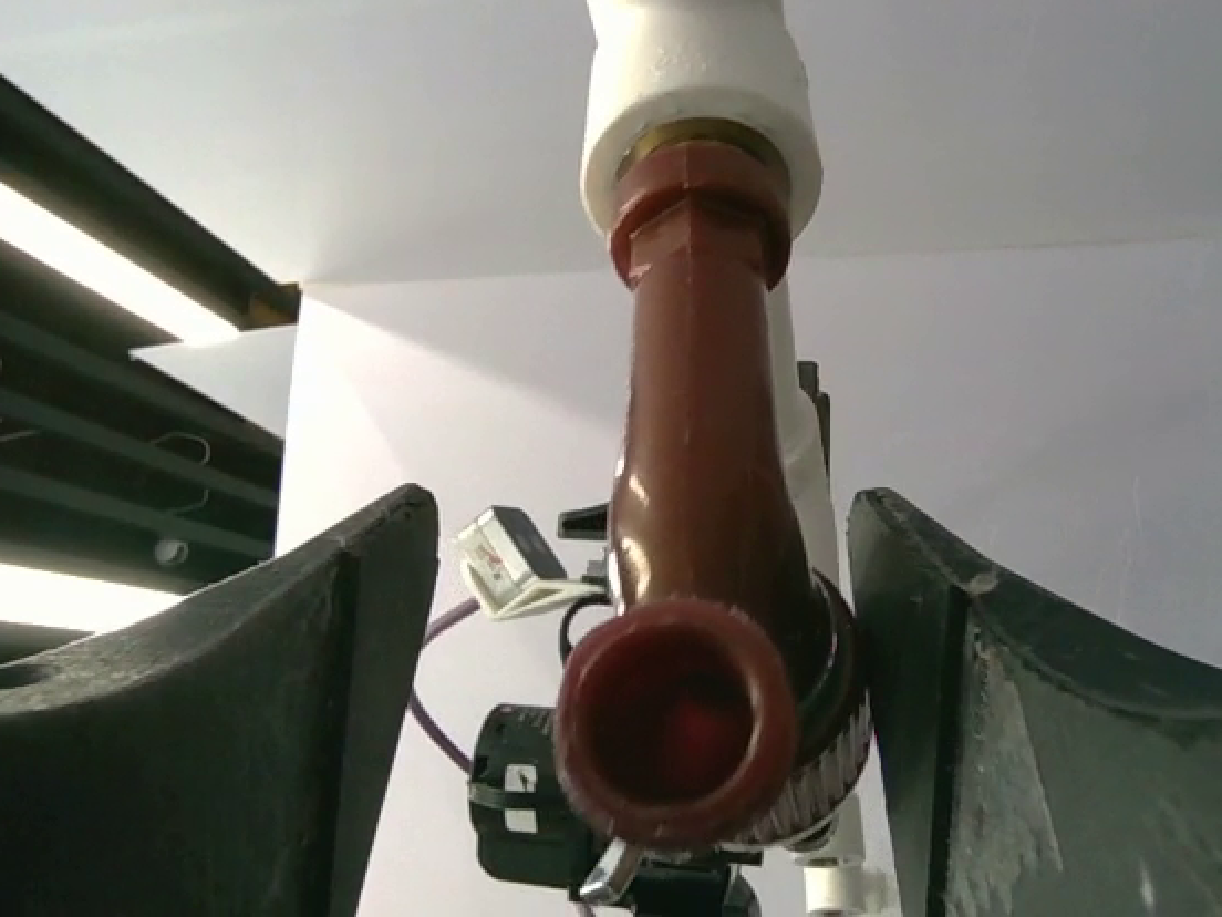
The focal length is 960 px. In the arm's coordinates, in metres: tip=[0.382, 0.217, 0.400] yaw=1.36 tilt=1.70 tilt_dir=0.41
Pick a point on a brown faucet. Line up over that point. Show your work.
Brown faucet: at (711, 694)
Going straight down, the gripper lands: right of the picture
Error right in the picture ~ -0.059 m
Error up in the picture ~ 0.014 m
Picture right, in the arm's axes = (cos(yaw), sin(yaw)) = (cos(1.36), sin(1.36)) = (0.209, 0.978)
Picture up, in the arm's axes = (-sin(yaw), cos(yaw)) = (-0.978, 0.209)
Move = error right * picture right + error up * picture up = -0.059 * (0.209, 0.978) + 0.014 * (-0.978, 0.209) = (-0.026, -0.055) m
Target = tip + move = (0.382, 0.217) + (-0.026, -0.055) = (0.356, 0.162) m
Length of the move = sqrt((-0.026)**2 + (-0.055)**2) = 0.061 m
Lined up before moving (within 0.02 m)? 0.061 >= 0.02, so no
